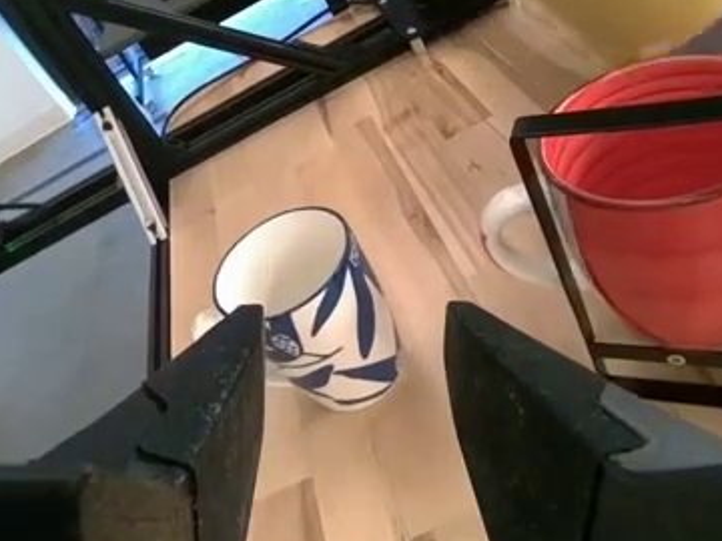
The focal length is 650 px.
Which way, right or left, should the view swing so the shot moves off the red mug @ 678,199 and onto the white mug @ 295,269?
Left
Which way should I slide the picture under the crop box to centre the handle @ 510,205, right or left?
Left
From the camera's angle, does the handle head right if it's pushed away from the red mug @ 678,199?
No
